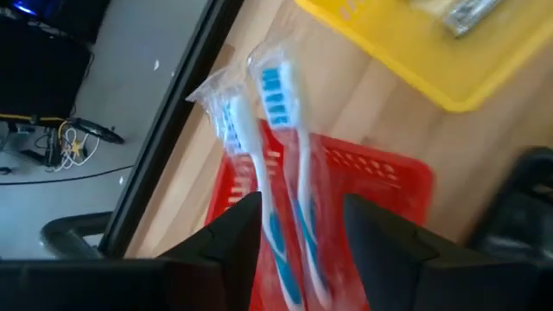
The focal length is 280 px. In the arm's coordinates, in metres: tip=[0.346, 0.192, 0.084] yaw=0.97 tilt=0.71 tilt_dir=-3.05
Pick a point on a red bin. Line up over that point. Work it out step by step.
Red bin: at (379, 187)
Spot straight below the gripper: (358, 206)
Offset right in the image: about 0.020 m
Offset up in the image: about 0.009 m
Image right, in the arm's axes = (cos(yaw), sin(yaw)) = (cos(0.97), sin(0.97)) = (0.565, 0.825)
Image up, in the arm's axes = (-sin(yaw), cos(yaw)) = (-0.825, 0.565)
Move = offset right * image right + offset up * image up = 0.020 * (0.565, 0.825) + 0.009 * (-0.825, 0.565) = (0.004, 0.022) m
Goal = tip + move = (0.346, 0.192) + (0.004, 0.022) = (0.350, 0.214) m
Length of the move = sqrt(0.004^2 + 0.022^2) = 0.022 m
Lined up already (within 0.02 m)? 0.022 >= 0.02, so no
